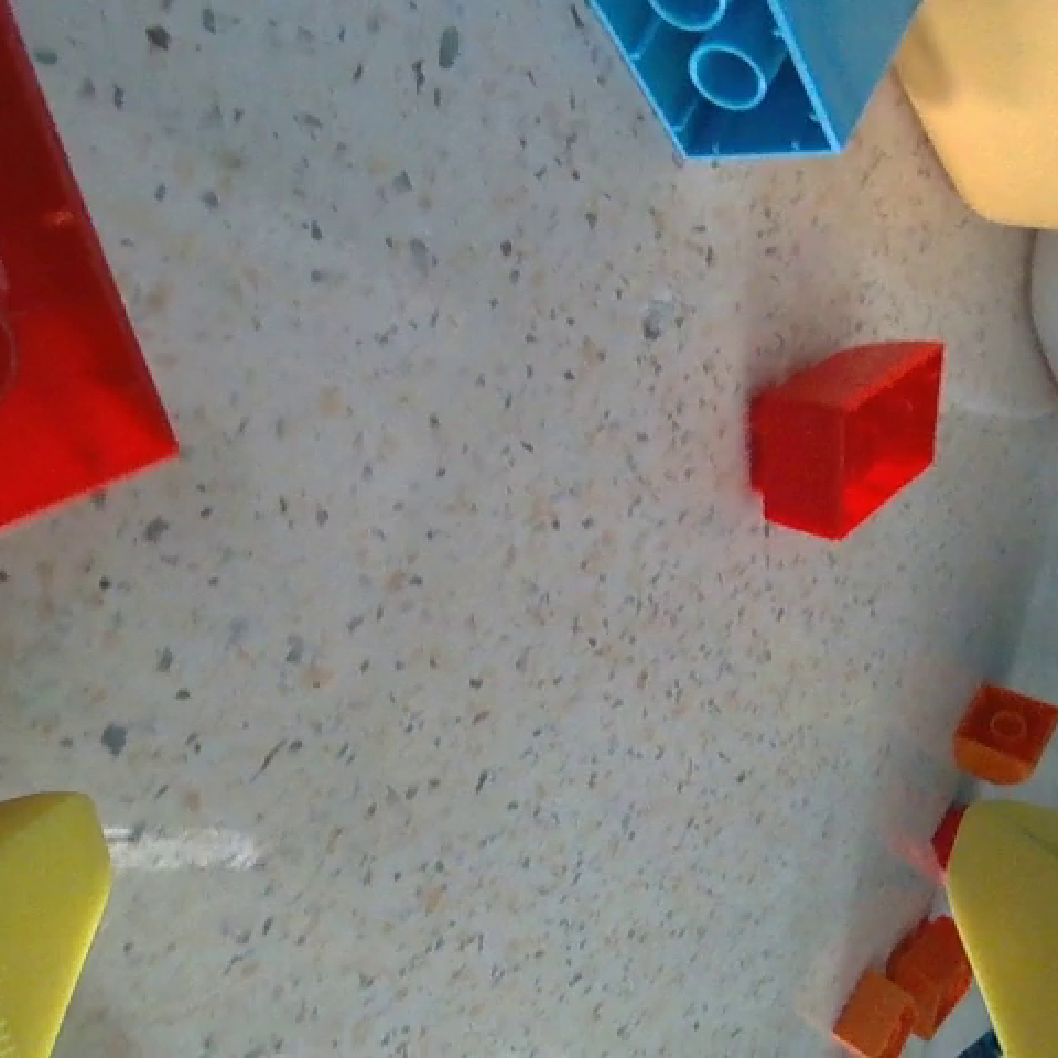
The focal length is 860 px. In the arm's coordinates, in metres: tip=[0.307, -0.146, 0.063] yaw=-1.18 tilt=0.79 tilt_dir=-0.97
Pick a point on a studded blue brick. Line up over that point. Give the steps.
Studded blue brick: at (746, 78)
Spot straight below the gripper: (285, 677)
Gap right in the image ≈ 0.079 m
Gap up in the image ≈ 0.086 m
Image right, in the arm's axes = (cos(yaw), sin(yaw)) = (cos(-1.18), sin(-1.18)) = (0.381, -0.925)
Image up, in the arm's axes = (-sin(yaw), cos(yaw)) = (0.925, 0.381)
Move = gap right × image right + gap up × image up = 0.079 × (0.381, -0.925) + 0.086 × (0.925, 0.381) = (0.110, -0.040) m
Goal = tip + move = (0.307, -0.146) + (0.110, -0.040) = (0.417, -0.186) m
Length of the move = √(0.110² + (-0.040)²) = 0.117 m
Lined up before the move (within 0.02 m)? 0.117 ≥ 0.02, so no
